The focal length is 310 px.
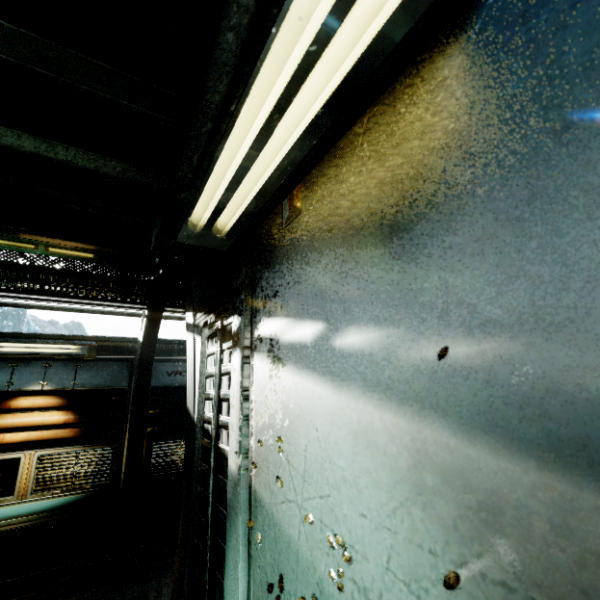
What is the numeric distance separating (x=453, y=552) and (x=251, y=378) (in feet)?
2.92

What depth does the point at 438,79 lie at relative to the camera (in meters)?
0.62

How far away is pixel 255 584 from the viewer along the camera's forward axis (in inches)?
40.8

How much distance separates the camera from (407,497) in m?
0.57

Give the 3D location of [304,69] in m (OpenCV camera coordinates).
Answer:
(0.01, -0.59, 0.79)

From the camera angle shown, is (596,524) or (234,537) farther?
(234,537)

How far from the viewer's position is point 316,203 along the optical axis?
38.5 inches

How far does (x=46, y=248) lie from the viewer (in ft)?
16.0

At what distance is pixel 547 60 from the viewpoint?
45 cm

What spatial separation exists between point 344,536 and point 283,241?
0.90 meters

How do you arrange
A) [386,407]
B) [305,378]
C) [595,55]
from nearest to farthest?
[595,55]
[386,407]
[305,378]

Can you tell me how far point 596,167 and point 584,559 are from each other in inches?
18.7

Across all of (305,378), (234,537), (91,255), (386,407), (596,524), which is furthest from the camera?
(91,255)

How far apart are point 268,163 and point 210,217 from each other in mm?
549

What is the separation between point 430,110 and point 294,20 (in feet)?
1.09

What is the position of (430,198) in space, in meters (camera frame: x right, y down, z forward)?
(0.26, -0.20, 0.61)

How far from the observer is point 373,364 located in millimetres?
687

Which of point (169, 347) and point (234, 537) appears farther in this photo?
point (169, 347)

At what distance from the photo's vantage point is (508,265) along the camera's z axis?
47 centimetres

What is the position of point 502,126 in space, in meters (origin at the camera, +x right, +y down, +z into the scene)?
(0.33, -0.28, 0.50)

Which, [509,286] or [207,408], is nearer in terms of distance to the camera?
[509,286]

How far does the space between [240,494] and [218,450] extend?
41 cm

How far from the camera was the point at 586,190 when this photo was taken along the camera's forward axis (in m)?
0.40
